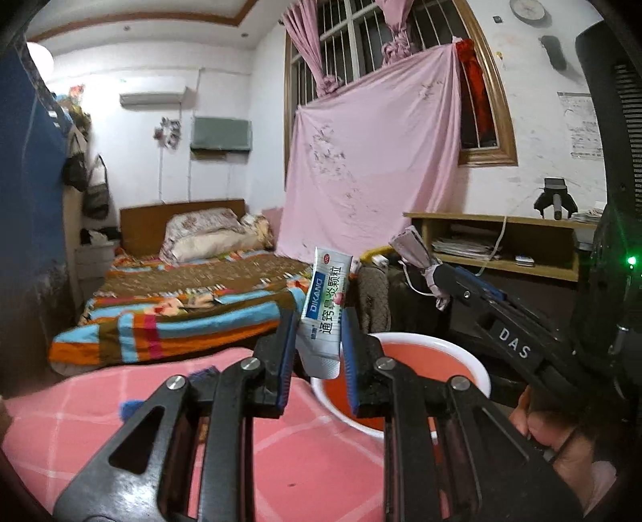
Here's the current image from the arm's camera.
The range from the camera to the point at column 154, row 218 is 2.08 metres.
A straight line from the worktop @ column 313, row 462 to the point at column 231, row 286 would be 1.08 metres long.
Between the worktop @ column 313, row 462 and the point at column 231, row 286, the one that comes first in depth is the worktop @ column 313, row 462.
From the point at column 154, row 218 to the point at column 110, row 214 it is 0.54 metres.
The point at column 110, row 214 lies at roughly 1.84 metres from the camera.
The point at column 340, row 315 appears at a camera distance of 0.12 metres.
